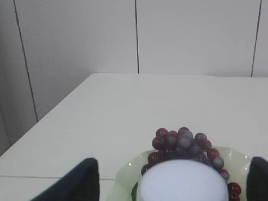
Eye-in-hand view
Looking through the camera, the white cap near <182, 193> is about twelve centimetres away.
